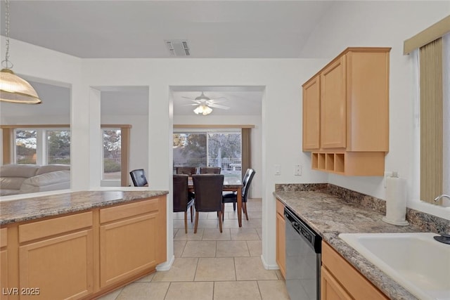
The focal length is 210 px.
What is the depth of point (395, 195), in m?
1.290
